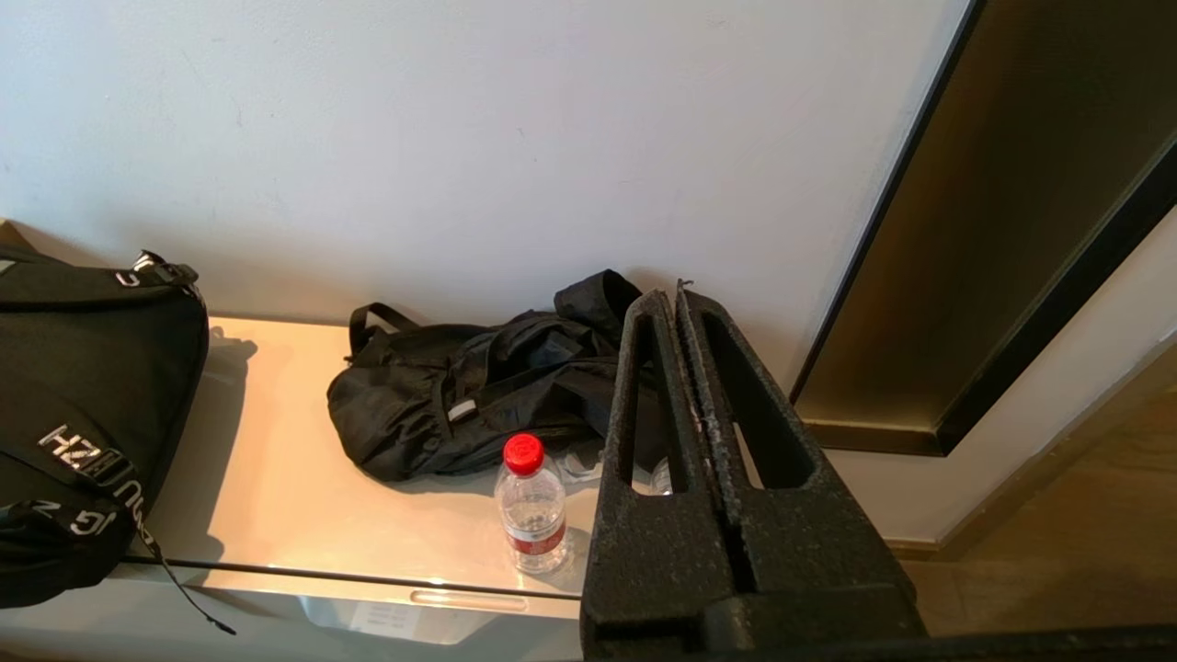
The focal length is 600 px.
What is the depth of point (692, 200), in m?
0.666
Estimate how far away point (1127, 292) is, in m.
0.708
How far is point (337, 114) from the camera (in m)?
0.626
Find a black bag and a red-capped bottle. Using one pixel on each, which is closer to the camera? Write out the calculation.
Black bag: pixel (104, 327), depth ≈ 63.3 cm
Red-capped bottle: pixel (529, 490), depth ≈ 52.1 cm
Depths: 52.1 < 63.3
Answer: red-capped bottle
